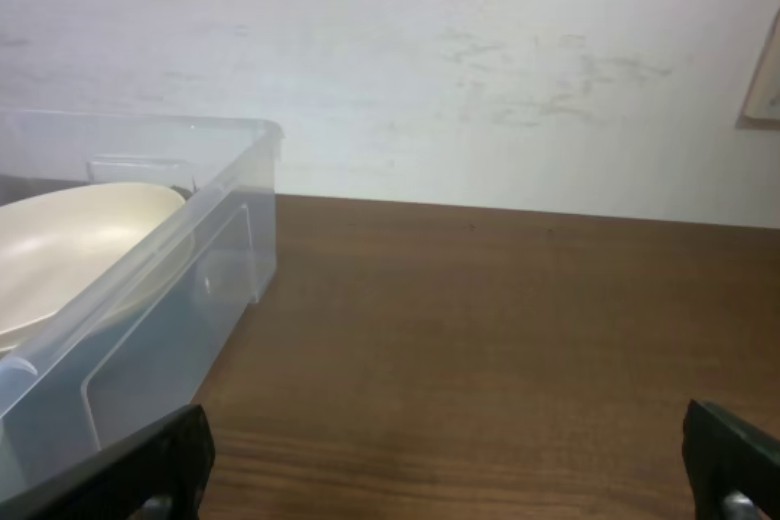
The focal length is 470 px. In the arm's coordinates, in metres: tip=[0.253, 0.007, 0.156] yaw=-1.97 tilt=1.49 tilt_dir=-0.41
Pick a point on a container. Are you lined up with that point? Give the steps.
Container: at (101, 373)
Spot straight below the gripper: below the picture
Gap right in the picture ≈ -0.143 m
Gap up in the picture ≈ 0.087 m
Picture right, in the arm's axes = (cos(yaw), sin(yaw)) = (cos(-1.97), sin(-1.97)) = (-0.389, -0.921)
Picture up, in the arm's axes = (-sin(yaw), cos(yaw)) = (0.921, -0.389)
Move = gap right × picture right + gap up × picture up = -0.143 × (-0.389, -0.921) + 0.087 × (0.921, -0.389) = (0.136, 0.098) m
New position = tip + move = (0.253, 0.007) + (0.136, 0.098) = (0.389, 0.105) m
Length of the move = √(0.136² + 0.098²) = 0.168 m
Lined up (within 0.02 m)? 0.168 ≥ 0.02, so no
